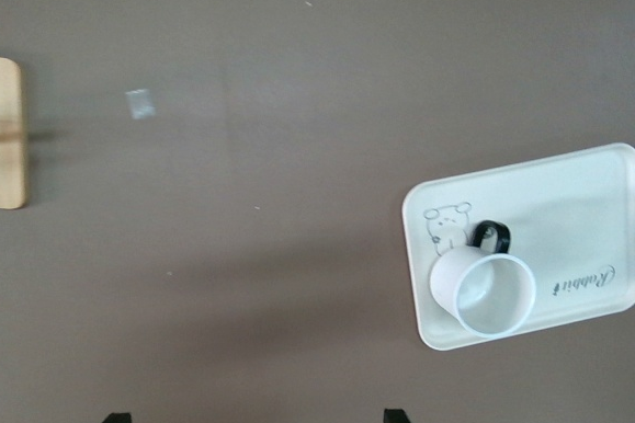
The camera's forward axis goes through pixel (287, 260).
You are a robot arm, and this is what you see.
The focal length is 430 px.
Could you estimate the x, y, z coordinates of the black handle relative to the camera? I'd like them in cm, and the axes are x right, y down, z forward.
23.8, -3.8, 51.4
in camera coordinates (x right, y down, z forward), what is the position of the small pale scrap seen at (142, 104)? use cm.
-16.1, -17.3, 46.9
